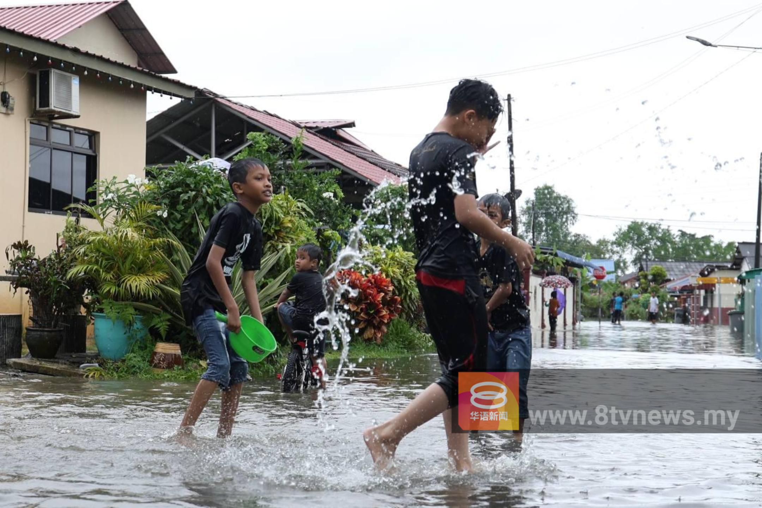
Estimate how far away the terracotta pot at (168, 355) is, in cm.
944.5
